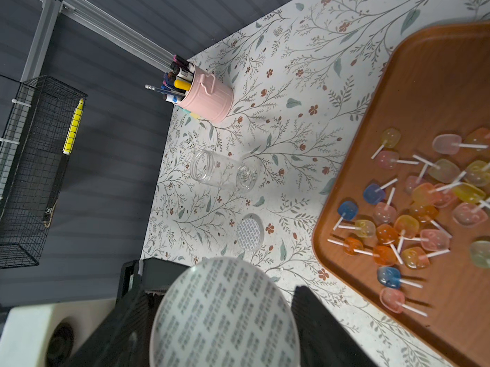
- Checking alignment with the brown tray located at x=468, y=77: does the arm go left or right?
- Right.
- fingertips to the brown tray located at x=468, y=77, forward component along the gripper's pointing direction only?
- 20.7 cm.
